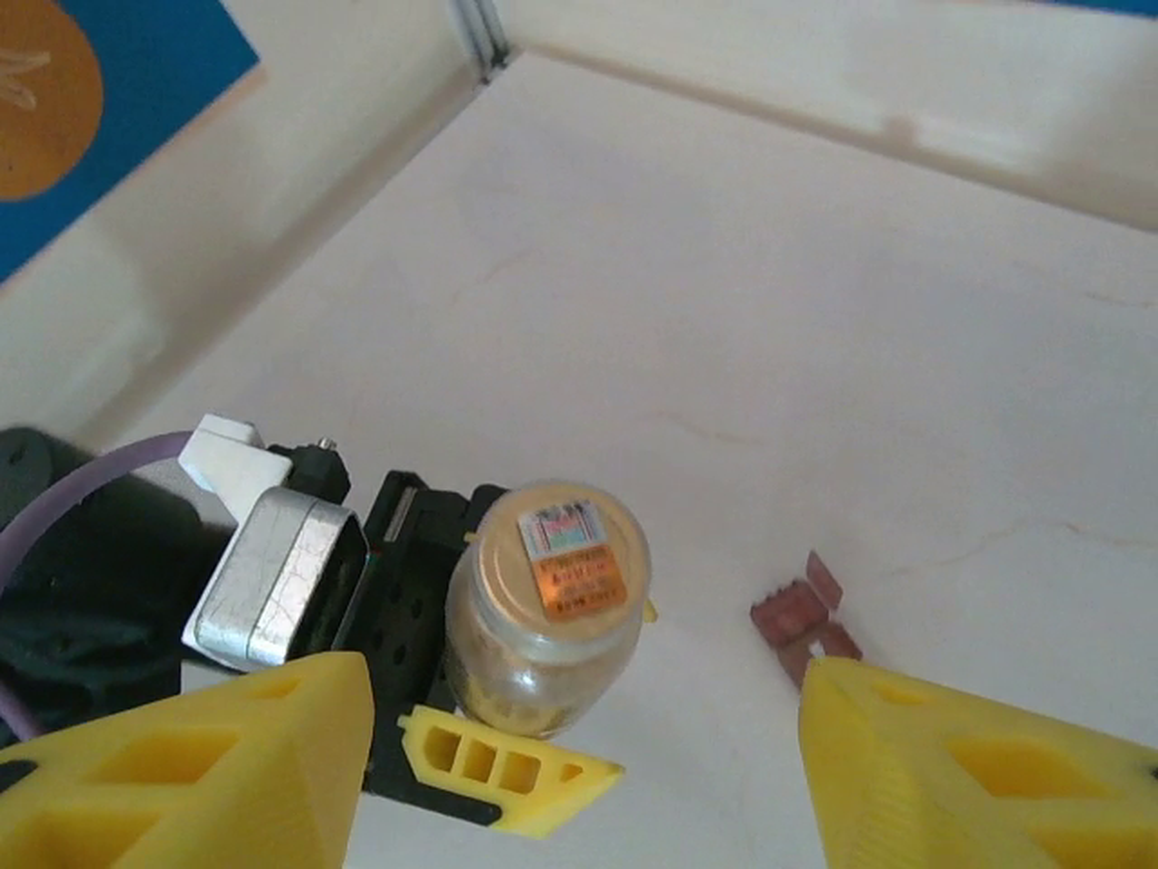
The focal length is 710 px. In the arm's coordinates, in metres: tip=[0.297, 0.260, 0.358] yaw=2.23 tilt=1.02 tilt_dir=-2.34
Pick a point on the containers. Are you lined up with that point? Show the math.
Containers: pixel (797, 614)
Going straight down, the gripper lands at: (730, 814)
Gap right in the picture ≈ 0.049 m
Gap up in the picture ≈ 0.100 m
Picture right, in the arm's axes = (cos(yaw), sin(yaw)) = (cos(2.23), sin(2.23)) = (-0.612, 0.790)
Picture up, in the arm's axes = (-sin(yaw), cos(yaw)) = (-0.790, -0.612)
Move = gap right × picture right + gap up × picture up = 0.049 × (-0.612, 0.790) + 0.100 × (-0.790, -0.612) = (-0.109, -0.022) m
Goal = tip + move = (0.297, 0.260) + (-0.109, -0.022) = (0.188, 0.238) m
Length of the move = √((-0.109)² + (-0.022)²) = 0.111 m
Lined up (within 0.02 m)? 0.111 ≥ 0.02, so no
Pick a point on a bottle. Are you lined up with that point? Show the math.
Bottle: pixel (547, 603)
Going straight down, the gripper lands at: (730, 814)
Gap right in the picture ≈ -0.019 m
Gap up in the picture ≈ 0.028 m
Picture right, in the arm's axes = (cos(yaw), sin(yaw)) = (cos(2.23), sin(2.23)) = (-0.612, 0.790)
Picture up, in the arm's axes = (-sin(yaw), cos(yaw)) = (-0.790, -0.612)
Move = gap right × picture right + gap up × picture up = -0.019 × (-0.612, 0.790) + 0.028 × (-0.790, -0.612) = (-0.010, -0.032) m
Goal = tip + move = (0.297, 0.260) + (-0.010, -0.032) = (0.287, 0.228) m
Length of the move = √((-0.010)² + (-0.032)²) = 0.034 m
Lined up (within 0.02 m)? 0.034 ≥ 0.02, so no
